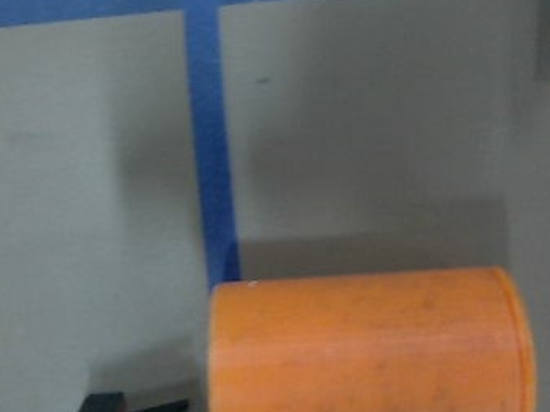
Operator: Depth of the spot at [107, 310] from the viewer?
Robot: about 229 mm
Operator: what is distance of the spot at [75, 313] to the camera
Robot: about 229 mm
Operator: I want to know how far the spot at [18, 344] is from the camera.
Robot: about 231 mm
